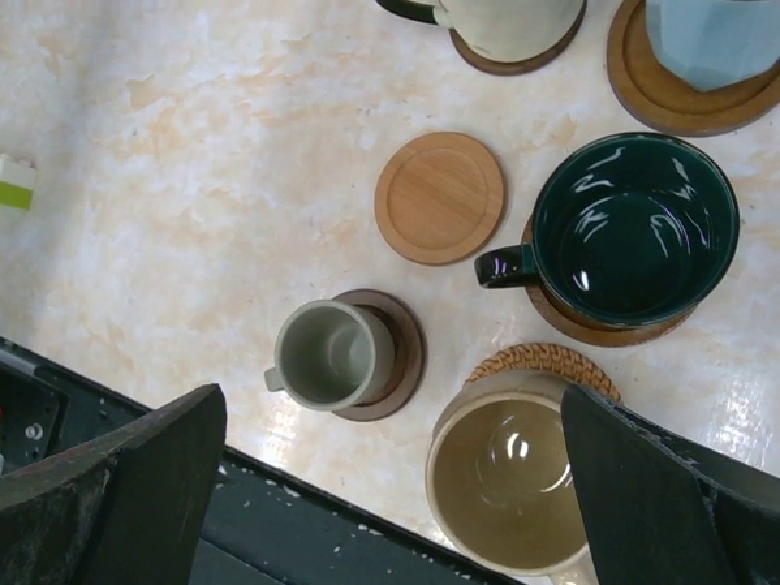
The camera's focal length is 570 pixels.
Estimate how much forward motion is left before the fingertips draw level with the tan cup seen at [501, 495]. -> 46 millimeters
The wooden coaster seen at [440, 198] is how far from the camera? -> 375 millimeters
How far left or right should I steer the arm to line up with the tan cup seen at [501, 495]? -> Right: 56 millimeters
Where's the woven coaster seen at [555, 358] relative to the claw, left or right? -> Right
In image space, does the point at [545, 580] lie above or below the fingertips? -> Below
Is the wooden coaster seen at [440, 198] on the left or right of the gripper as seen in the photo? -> Right
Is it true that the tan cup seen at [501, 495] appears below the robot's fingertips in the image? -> Yes
